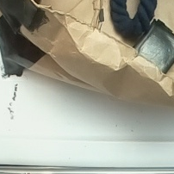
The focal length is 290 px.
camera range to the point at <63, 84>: 0.29 m
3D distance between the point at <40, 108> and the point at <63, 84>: 0.03 m
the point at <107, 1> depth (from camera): 0.30 m
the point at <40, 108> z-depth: 0.29 m
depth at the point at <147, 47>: 0.28 m
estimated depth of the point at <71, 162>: 0.28 m
